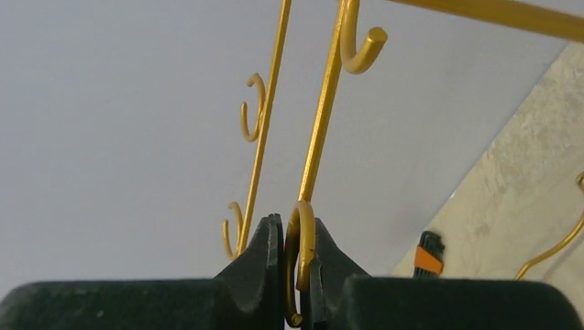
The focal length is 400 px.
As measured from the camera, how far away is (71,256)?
1.602ft

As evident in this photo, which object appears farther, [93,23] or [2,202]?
[2,202]

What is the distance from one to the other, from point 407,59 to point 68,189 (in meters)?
0.38

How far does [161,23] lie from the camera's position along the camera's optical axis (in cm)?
32.8

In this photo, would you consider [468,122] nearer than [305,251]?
No

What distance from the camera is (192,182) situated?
44.7cm

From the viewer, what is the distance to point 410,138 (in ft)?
1.53

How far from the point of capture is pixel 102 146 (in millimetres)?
394

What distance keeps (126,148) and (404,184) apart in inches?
13.13

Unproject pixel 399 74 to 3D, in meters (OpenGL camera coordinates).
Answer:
(0.111, 0.093, -0.406)

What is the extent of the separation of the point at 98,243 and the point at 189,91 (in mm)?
239

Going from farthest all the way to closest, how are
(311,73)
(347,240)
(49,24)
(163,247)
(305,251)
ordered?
1. (347,240)
2. (163,247)
3. (311,73)
4. (49,24)
5. (305,251)

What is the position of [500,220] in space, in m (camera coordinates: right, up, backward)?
(0.244, -0.065, -0.461)

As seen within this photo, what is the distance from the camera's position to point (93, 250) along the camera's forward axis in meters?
0.49

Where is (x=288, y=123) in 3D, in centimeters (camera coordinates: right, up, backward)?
(-0.4, 4.4, -41.7)

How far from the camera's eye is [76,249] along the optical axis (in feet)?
1.58

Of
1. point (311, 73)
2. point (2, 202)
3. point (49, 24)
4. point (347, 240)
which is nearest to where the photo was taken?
point (49, 24)

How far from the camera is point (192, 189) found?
45.3 cm

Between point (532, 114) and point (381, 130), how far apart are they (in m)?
0.17

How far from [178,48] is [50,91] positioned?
0.12 m

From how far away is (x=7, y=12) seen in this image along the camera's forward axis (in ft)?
0.99

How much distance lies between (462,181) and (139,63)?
1.353 feet

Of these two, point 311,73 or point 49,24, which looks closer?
point 49,24
